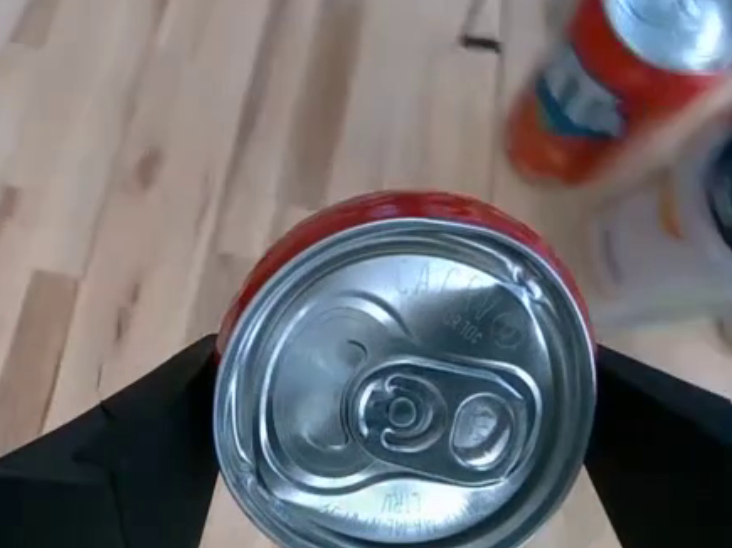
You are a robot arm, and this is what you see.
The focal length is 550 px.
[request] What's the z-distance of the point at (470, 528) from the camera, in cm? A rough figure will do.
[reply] Approximately 9 cm.
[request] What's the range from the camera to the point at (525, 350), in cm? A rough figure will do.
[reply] Roughly 9 cm from the viewpoint.
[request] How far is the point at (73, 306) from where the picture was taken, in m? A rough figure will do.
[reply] I'd say 0.43 m.
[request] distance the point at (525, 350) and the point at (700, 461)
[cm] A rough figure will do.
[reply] The distance is about 3 cm.
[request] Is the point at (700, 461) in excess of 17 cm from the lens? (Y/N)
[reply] N.
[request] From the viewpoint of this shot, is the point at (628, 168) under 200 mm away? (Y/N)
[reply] N.
